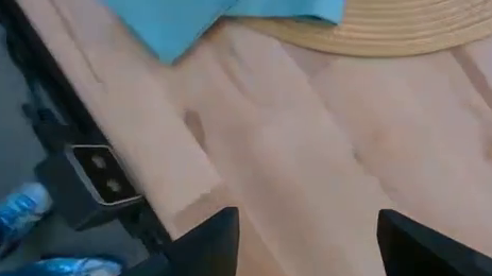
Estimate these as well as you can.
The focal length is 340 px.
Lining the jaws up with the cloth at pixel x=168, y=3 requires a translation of 0.088 meters to the left and 0.078 meters up.
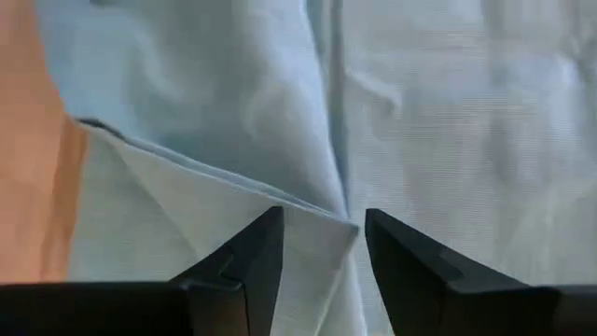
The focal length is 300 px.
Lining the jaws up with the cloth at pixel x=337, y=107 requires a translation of 0.006 meters to the right and 0.034 meters up.
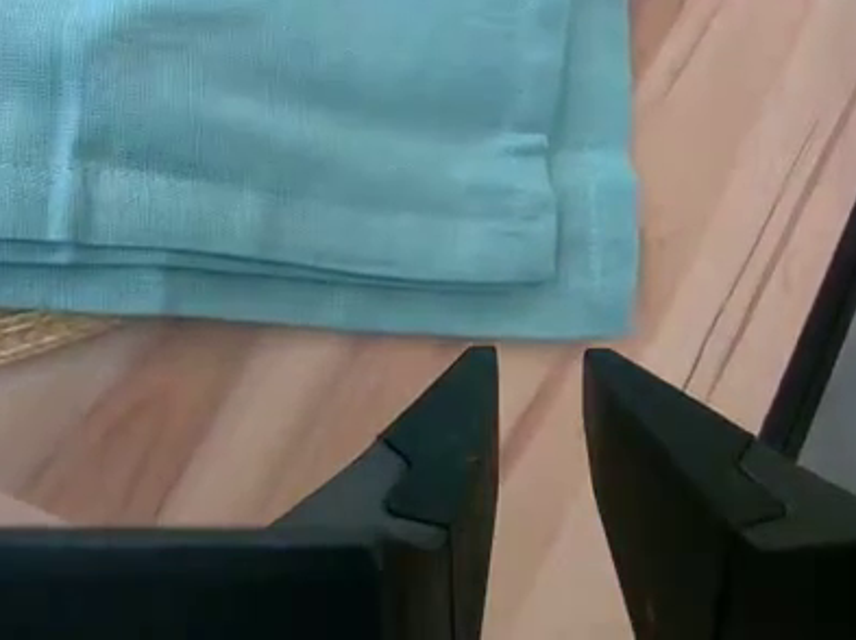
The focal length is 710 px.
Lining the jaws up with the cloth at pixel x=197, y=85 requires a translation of 0.067 meters to the left and 0.038 meters up.
